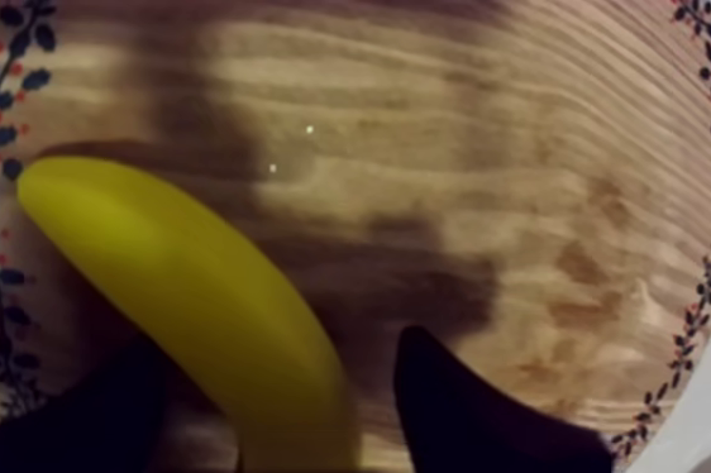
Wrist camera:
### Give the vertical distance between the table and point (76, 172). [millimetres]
Its height is 19 mm.

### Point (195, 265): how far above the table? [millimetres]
Its height is 30 mm.

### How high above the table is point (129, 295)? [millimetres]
It's 25 mm up.

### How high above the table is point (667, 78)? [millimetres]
It's 0 mm up.

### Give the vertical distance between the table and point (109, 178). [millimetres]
It's 20 mm up.

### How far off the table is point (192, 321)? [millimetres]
It's 29 mm up.

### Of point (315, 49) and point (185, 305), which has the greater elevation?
It's point (185, 305).

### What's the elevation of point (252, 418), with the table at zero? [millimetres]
It's 29 mm up.

